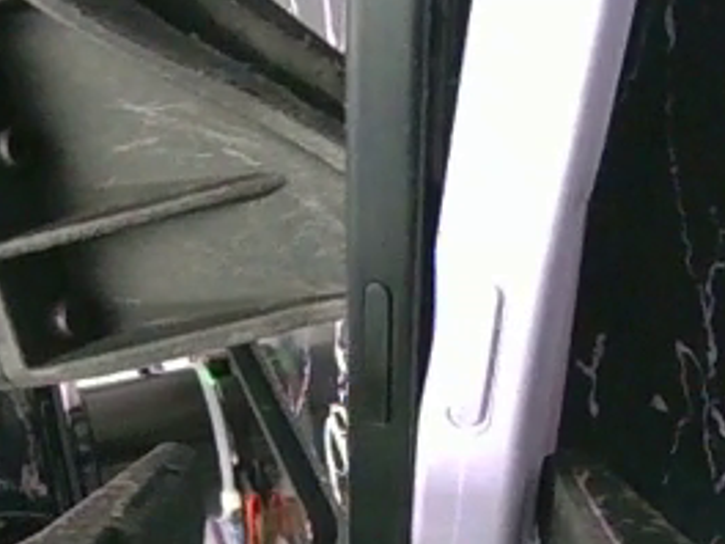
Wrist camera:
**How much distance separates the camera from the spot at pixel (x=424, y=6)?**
11.6 cm.

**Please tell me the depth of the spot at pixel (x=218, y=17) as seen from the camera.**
21.1 cm.

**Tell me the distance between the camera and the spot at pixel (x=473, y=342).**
12.3 cm.

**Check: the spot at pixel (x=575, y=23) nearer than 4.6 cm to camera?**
No.

